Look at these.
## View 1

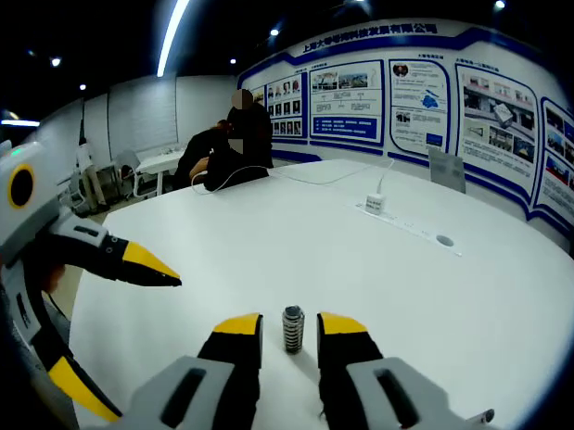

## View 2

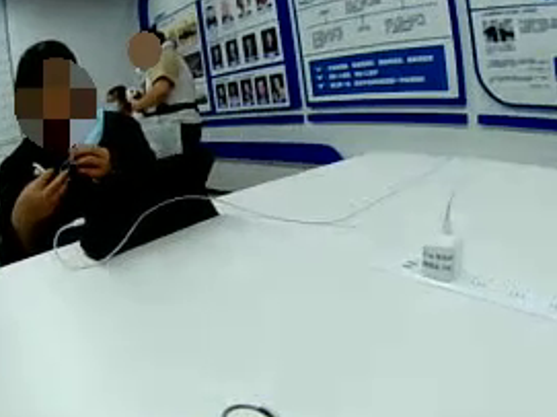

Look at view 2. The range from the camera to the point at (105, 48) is 171.3 in.
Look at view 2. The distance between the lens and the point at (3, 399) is 10.7 in.
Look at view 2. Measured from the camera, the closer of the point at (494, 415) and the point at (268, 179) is the point at (494, 415).
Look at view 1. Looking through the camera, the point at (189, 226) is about 13.9 in away.
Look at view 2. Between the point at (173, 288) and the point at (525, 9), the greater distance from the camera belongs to the point at (525, 9).
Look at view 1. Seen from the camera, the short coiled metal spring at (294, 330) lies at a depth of 4.8 in.
